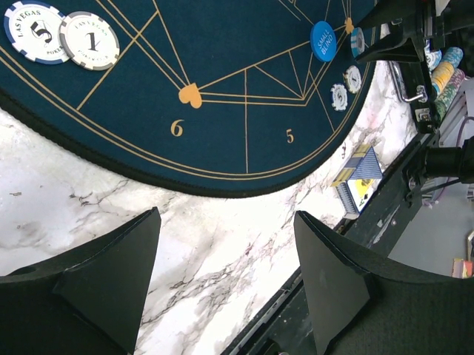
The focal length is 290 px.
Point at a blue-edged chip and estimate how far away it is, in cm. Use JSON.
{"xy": [358, 41], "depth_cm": 39.3}
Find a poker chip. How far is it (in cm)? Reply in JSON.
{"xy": [89, 41], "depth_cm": 20.7}
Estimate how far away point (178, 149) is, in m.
0.260
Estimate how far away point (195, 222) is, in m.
0.280
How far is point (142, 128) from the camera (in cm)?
23.9
